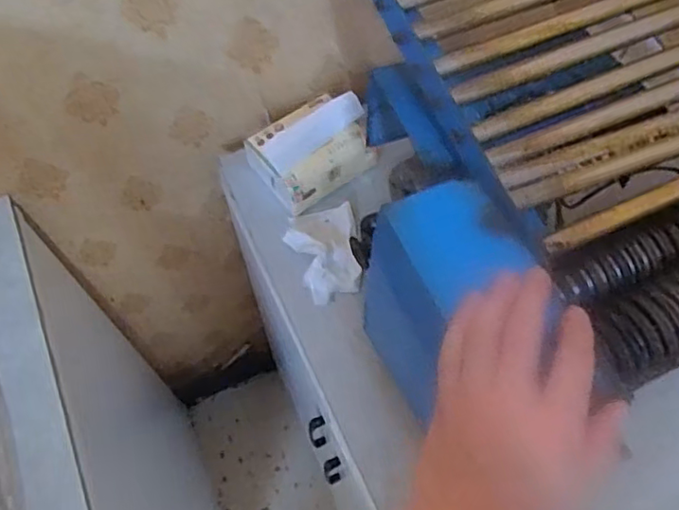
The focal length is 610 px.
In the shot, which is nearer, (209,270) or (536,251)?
(536,251)

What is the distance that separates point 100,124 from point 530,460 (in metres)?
0.551

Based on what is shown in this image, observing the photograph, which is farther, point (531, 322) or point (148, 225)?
point (148, 225)

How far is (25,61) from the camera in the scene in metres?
0.550

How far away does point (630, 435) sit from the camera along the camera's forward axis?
0.576 m

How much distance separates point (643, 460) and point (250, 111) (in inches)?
22.05

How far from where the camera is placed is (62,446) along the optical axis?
1.832 ft

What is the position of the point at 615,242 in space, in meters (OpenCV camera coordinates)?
(0.201, -0.009, 0.451)

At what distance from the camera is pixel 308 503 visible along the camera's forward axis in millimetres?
1367

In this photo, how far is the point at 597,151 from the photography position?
1.468ft

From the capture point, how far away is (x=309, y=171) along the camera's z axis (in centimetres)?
67.4

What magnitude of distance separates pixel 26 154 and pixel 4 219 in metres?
0.076

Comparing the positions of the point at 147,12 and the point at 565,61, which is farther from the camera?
the point at 147,12

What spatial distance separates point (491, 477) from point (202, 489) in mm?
1203

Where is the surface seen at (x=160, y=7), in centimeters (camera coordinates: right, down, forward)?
(-16.8, -23.2, 57.0)

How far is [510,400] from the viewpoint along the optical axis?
328 millimetres

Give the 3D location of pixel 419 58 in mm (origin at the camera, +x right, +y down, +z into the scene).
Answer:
(59, -143, 448)

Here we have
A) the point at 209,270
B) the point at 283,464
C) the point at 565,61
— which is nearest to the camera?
the point at 565,61

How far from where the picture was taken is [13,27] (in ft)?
1.710

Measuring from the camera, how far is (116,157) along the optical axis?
712 mm

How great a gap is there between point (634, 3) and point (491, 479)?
0.409 m

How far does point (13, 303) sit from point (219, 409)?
35.04 inches

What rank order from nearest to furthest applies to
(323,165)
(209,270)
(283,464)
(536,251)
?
1. (536,251)
2. (323,165)
3. (209,270)
4. (283,464)
